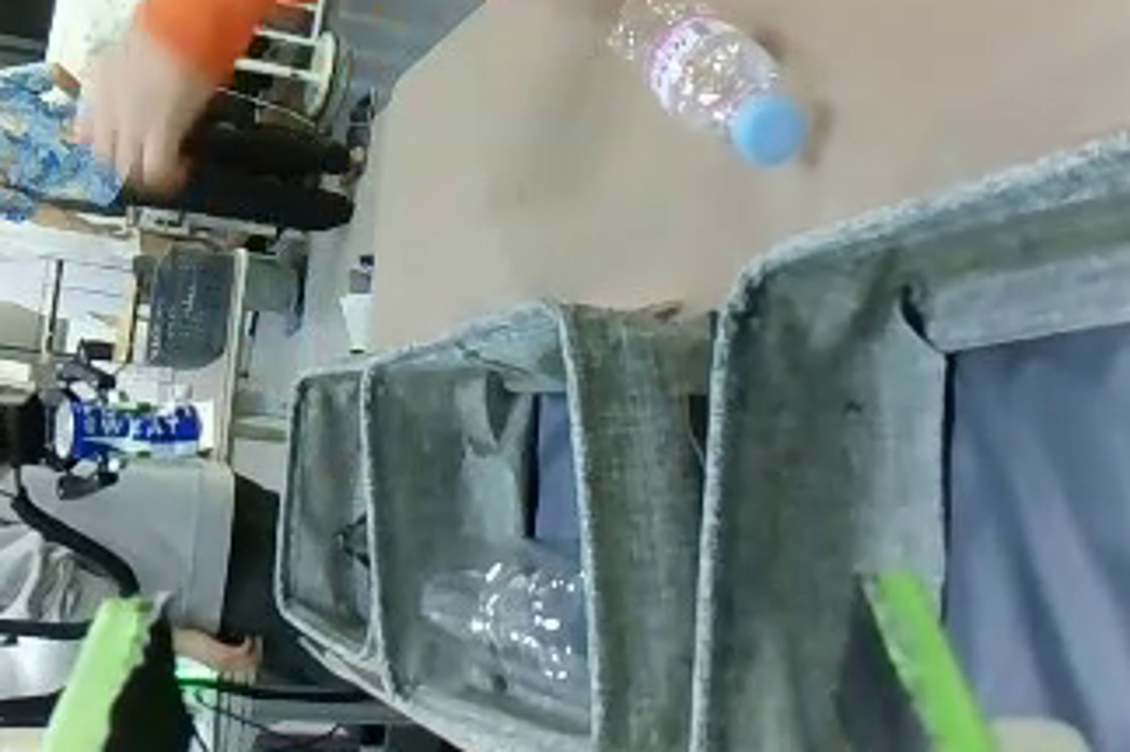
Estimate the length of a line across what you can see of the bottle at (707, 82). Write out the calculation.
Physical size ≈ 5.3 cm
Edge pixels: (681, 121), (743, 32)
Size in the image = √((743 − 681)² + (121 − 32)²) = 108 px
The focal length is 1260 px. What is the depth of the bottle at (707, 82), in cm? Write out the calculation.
Distance = focal length × physical size ÷ size in the image = 1260 × 5.3 ÷ 108 = 61.8 cm
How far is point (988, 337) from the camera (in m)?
0.435
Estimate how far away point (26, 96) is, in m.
4.366
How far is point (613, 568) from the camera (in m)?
0.525
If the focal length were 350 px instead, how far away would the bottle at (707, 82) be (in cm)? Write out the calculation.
Distance = focal length × physical size ÷ size in the image = 350 × 5.3 ÷ 108 = 17.2 cm
